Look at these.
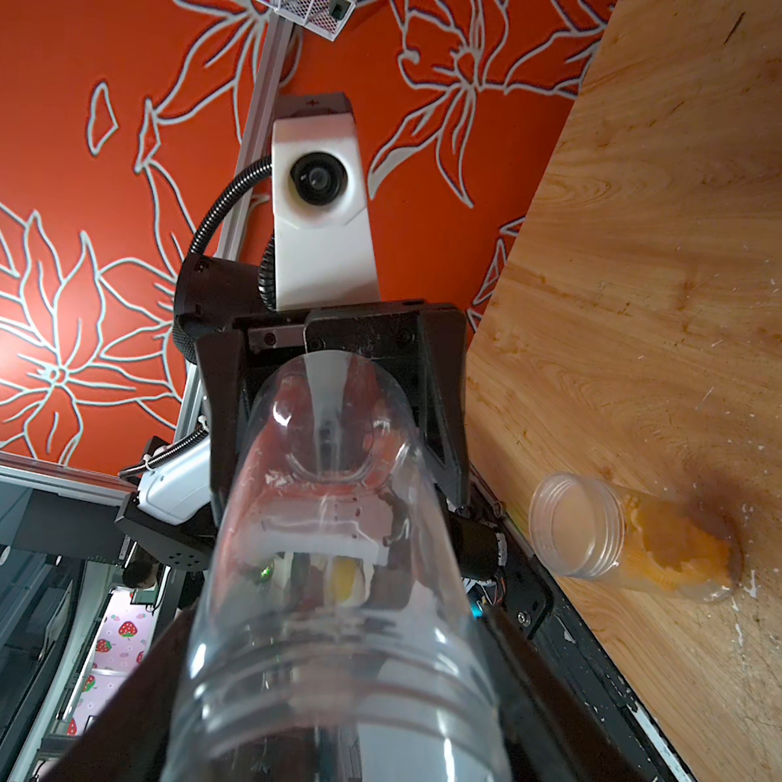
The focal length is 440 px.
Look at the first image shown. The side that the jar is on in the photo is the right.
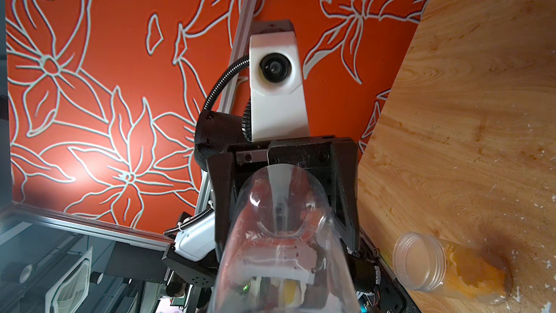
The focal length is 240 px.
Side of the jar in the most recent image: right.
